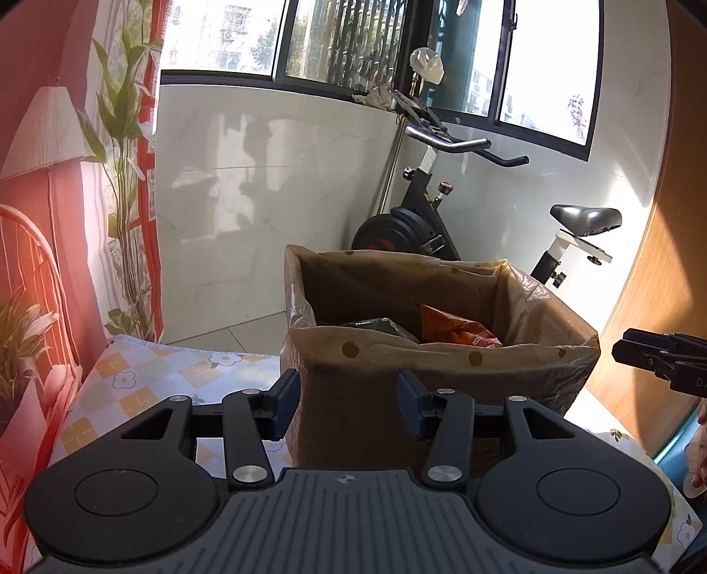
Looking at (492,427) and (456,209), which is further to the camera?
(456,209)

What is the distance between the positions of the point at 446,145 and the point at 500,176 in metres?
0.50

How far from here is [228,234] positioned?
47.21 inches

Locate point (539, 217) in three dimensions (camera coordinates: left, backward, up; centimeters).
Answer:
(-74.5, -110.2, 31.5)

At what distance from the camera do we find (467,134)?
1.26 metres

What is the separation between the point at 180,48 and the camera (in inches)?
32.55

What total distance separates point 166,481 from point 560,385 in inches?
12.46

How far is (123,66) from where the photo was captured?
439 millimetres

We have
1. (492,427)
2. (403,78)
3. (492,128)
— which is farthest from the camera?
(403,78)

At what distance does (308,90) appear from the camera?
120.0 centimetres

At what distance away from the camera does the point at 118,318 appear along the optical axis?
619 mm

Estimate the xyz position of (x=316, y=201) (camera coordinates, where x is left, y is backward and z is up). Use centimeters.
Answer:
(13.3, -140.3, 42.5)

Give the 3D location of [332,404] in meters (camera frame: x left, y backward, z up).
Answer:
(0.010, -0.221, -0.073)

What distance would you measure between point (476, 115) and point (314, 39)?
32.80 inches

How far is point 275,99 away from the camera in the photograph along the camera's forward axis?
3.450ft

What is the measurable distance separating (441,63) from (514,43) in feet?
1.30

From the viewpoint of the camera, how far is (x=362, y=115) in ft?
4.36

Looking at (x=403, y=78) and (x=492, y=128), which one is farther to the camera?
(x=403, y=78)

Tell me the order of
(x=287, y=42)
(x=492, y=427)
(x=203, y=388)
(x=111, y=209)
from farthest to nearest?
(x=287, y=42) → (x=111, y=209) → (x=203, y=388) → (x=492, y=427)

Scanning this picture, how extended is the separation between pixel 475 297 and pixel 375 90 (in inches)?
54.17

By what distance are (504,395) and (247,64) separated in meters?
1.37

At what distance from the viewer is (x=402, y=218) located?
1281 mm

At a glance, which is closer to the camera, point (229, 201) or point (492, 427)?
point (492, 427)
